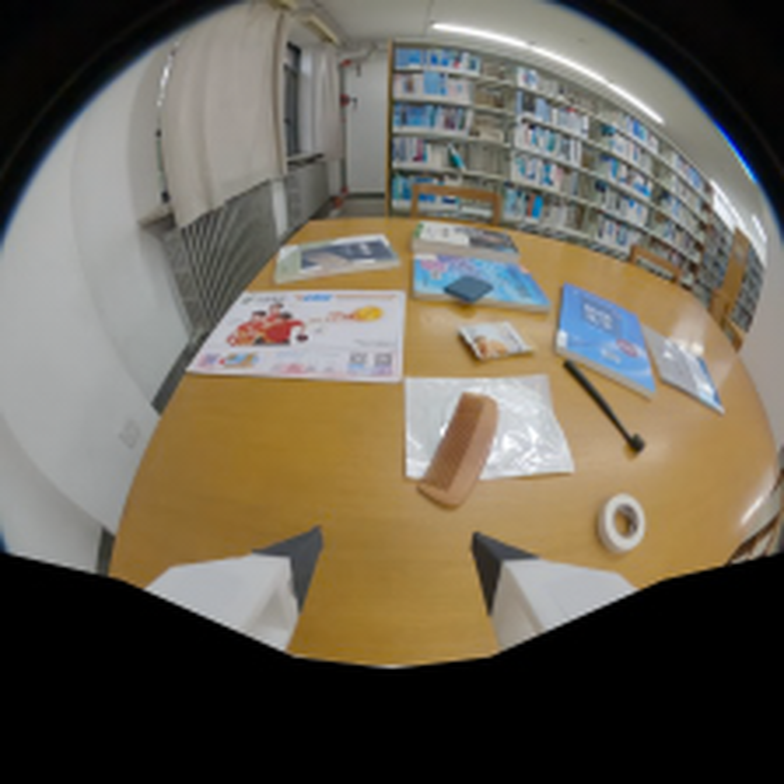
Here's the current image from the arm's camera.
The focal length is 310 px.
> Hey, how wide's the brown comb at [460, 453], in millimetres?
46 millimetres.
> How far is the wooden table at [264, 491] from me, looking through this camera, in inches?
10.5 inches.
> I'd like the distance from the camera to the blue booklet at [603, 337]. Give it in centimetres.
43.7 centimetres.
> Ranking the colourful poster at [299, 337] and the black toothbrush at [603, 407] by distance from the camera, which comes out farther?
The colourful poster.
